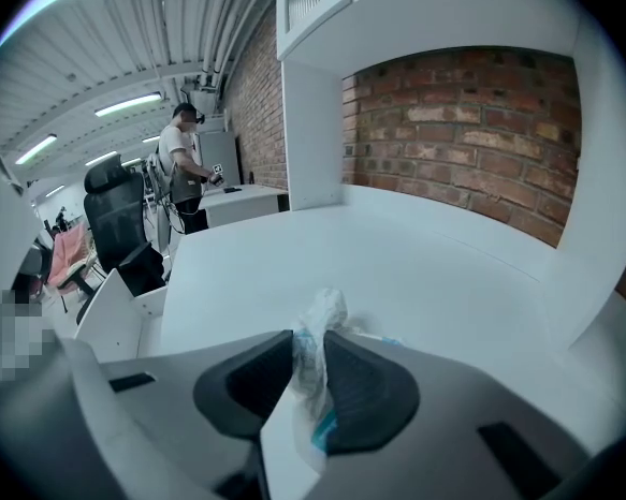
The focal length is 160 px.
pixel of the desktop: (413, 262)
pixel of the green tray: Green tray not found
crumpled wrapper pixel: (322, 313)
